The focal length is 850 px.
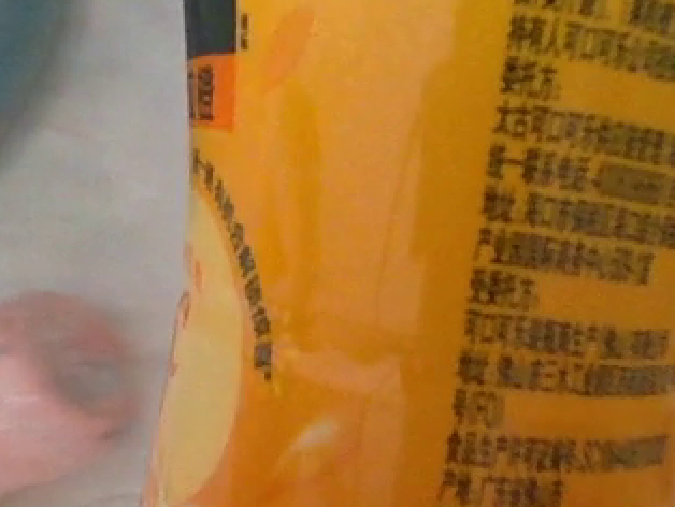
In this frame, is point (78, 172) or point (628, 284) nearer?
point (628, 284)

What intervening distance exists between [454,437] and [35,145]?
367 millimetres

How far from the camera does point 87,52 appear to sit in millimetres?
378

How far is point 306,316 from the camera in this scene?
0.05m

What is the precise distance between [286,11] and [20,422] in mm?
263

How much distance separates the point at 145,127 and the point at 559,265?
1.037ft

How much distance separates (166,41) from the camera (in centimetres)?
35.2

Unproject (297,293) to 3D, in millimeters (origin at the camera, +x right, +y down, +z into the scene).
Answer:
(-3, 3, 54)

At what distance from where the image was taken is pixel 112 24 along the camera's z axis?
371 millimetres

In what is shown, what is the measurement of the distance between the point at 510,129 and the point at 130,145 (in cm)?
31.9

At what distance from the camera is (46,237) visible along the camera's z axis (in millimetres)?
370

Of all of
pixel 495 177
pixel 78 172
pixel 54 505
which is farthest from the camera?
pixel 78 172

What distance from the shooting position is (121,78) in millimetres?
363

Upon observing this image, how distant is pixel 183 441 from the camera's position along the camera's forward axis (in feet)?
0.20

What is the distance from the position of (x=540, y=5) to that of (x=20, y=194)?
0.37m

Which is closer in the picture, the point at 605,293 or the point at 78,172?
the point at 605,293

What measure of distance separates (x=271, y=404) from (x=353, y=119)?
0.062 feet

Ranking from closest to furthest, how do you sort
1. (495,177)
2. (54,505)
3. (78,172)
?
(495,177)
(54,505)
(78,172)

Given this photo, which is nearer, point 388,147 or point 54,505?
point 388,147

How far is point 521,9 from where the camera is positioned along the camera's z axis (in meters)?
0.05

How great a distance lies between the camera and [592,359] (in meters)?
0.05

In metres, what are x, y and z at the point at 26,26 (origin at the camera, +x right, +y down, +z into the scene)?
(-0.132, -0.097, 0.365)

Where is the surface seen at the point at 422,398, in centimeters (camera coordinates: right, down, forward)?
(0.5, 0.9, 5.2)
